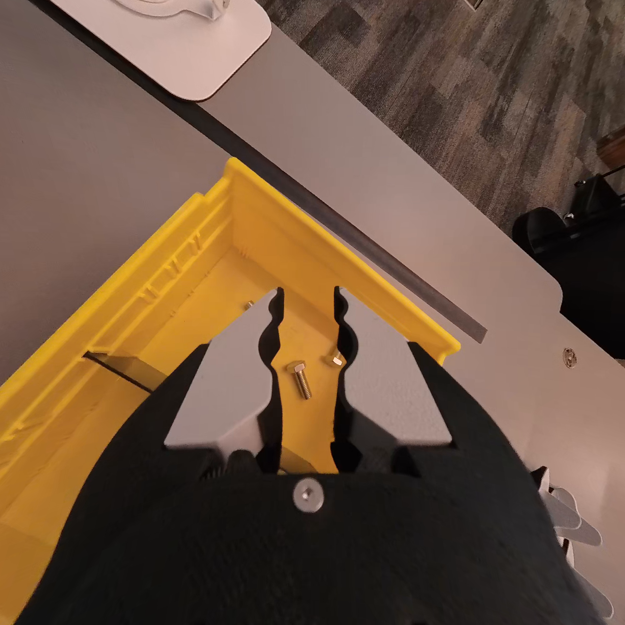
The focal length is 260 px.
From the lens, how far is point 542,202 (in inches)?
63.86

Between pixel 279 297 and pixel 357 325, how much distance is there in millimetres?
42

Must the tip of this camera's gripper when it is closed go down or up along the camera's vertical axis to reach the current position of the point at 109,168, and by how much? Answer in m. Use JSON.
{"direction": "up", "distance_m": 0.115}

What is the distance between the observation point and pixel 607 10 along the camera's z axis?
7.760ft

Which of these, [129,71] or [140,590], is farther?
[129,71]

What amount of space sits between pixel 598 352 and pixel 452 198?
1.384 ft

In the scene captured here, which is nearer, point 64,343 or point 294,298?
point 64,343

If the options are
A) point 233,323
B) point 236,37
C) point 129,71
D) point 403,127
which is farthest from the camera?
point 403,127

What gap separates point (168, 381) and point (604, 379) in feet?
2.32

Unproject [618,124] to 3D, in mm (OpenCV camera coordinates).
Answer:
(2456, -1509, 2101)

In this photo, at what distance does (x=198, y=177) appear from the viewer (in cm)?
25.9

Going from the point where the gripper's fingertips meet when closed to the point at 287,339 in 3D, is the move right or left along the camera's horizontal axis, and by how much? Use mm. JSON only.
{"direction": "left", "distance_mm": 23}

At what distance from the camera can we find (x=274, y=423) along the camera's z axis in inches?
3.02

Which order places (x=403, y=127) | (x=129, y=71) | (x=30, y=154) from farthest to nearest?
(x=403, y=127), (x=129, y=71), (x=30, y=154)

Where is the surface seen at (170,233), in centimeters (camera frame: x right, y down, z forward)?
(-8.1, -4.5, 14.9)

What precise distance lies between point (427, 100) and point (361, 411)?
75.05 inches

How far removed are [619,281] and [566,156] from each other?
1.99 meters

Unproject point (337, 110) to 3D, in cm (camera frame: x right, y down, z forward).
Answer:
(3.1, -25.0, 32.6)

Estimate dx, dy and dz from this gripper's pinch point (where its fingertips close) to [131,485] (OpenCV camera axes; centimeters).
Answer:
(-3.6, 5.0, -9.8)

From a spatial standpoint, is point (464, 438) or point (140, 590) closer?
point (140, 590)

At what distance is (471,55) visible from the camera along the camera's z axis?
63.63 inches

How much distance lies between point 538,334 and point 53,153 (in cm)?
60.6

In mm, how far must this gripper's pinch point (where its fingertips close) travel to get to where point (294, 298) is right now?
119

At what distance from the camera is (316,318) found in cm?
27.5

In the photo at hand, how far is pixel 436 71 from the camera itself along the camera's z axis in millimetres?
1486

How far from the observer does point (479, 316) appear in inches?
14.06

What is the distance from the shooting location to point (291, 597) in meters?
0.04
